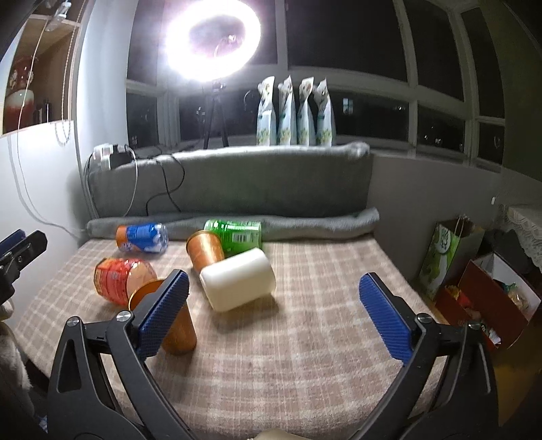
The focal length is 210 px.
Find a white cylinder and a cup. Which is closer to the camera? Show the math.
White cylinder: at (241, 278), depth ≈ 26.8 cm
Cup: at (204, 246), depth ≈ 34.3 cm
Depths: 26.8 < 34.3
Closer: white cylinder
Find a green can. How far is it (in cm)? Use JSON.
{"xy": [240, 237], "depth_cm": 40.3}
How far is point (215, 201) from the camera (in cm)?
49.8
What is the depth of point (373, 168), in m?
0.46
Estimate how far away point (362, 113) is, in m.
1.12
